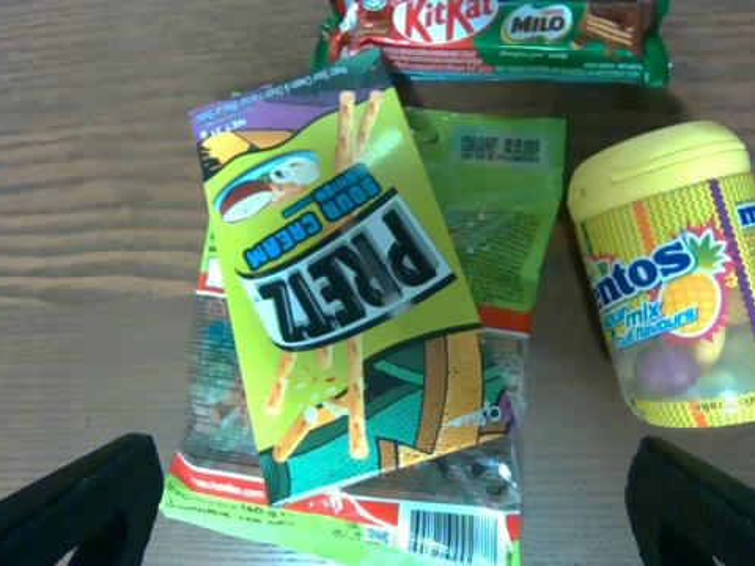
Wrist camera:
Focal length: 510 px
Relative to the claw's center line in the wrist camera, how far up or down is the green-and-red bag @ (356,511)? According to the wrist camera, the green-and-red bag @ (356,511) sits relative to the claw's center line at 3.2 in down.
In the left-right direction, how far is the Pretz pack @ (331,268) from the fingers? For the fingers to line up with the Pretz pack @ (331,268), the hand should shift 0.8 in to the left.
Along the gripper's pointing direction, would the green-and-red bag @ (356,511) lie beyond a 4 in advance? no
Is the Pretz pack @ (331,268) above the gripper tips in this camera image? Yes.
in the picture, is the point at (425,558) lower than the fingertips Yes.
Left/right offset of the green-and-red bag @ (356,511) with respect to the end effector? The arm's lateral step to align the jaws with the green-and-red bag @ (356,511) is 0.4 in to the left.
